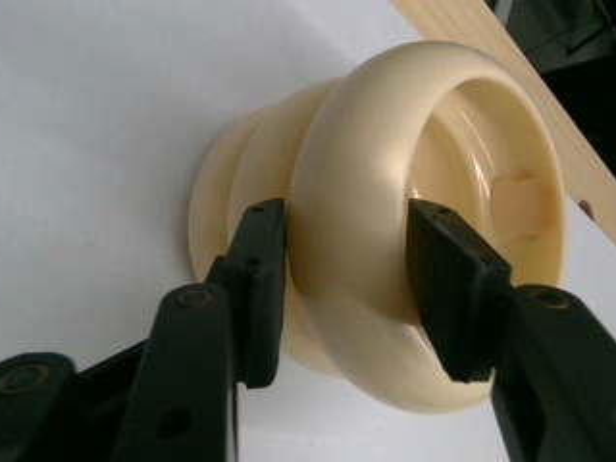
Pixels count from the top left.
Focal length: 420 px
Check whether the distance from the camera to the point at [99, 337] is below 14 in.
Answer:
yep
Need depth of the point at [106, 237] from the camera. Reply in plain English.
Answer:
Close to 5.8 in.
Calculate the distance from the point at [29, 220] to the point at [590, 164]. Reply in plain English.
Answer:
Roughly 19.7 in.
Does the point at [349, 393] sit beyond the 6.1 in mark from the camera?
Answer:
yep
Say the depth of the point at [29, 220]. Reply in plain English.
Answer:
Estimated at 5.3 in.
How much distance separates the camera from the point at [24, 29]? Reply in plain English.
Answer:
Looks like 5.2 in.
